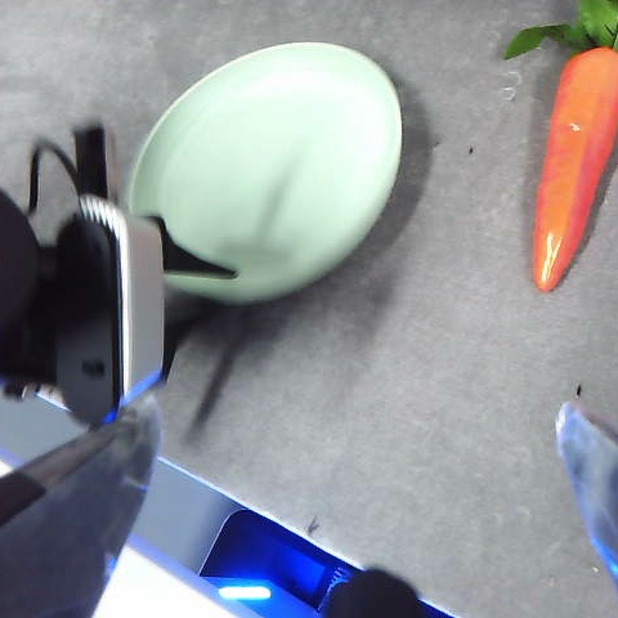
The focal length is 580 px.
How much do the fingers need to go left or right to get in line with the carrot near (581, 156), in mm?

right: 118 mm

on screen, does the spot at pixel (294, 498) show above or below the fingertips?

below

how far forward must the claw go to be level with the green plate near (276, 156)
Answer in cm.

approx. 31.1 cm

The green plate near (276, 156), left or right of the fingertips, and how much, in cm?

left: 6.2 cm

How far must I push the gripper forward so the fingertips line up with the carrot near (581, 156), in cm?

approx. 20.8 cm

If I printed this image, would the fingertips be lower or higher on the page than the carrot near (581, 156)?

lower

